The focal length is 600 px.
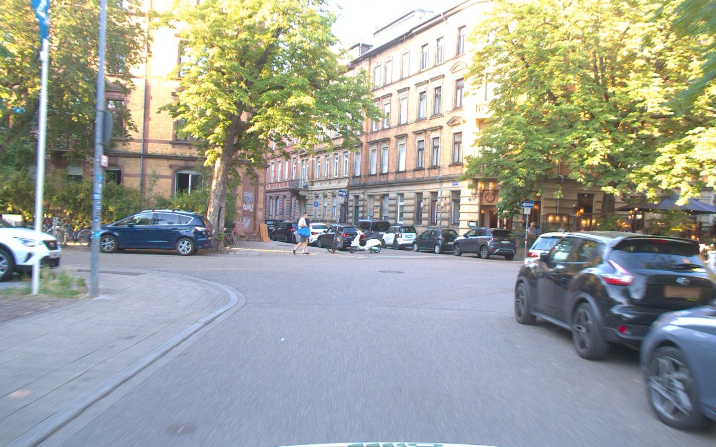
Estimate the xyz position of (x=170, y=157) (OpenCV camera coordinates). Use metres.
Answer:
(-11.21, -3.47, 34.83)

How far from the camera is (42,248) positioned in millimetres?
10483

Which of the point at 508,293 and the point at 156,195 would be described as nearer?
the point at 508,293

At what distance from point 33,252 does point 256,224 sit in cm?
2519

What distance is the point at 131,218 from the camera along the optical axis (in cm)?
2318

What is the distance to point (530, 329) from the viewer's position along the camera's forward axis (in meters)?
9.26

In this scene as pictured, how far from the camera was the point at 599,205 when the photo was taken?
38041 mm

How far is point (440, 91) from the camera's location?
1696 inches

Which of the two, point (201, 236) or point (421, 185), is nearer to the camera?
point (201, 236)

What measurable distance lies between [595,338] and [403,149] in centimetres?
4015

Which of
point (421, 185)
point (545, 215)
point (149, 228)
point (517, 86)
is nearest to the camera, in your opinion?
point (149, 228)

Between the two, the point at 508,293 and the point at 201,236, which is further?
the point at 201,236

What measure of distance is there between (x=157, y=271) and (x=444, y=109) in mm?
28598

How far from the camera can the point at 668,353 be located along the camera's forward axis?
495cm

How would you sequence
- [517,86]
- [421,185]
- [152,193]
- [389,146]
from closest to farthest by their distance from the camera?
[517,86] < [152,193] < [421,185] < [389,146]

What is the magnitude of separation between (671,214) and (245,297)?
26599 millimetres

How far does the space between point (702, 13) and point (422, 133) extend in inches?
1595

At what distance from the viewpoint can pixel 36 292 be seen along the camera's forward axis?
1041 centimetres

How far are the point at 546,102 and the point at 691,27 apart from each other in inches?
1130

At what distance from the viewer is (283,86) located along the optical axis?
23.8 metres

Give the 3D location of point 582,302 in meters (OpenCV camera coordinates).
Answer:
(2.75, 0.99, 7.57)

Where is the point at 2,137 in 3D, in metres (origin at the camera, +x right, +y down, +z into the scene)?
(-14.47, -3.15, 24.14)

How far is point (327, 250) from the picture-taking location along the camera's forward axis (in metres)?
31.8
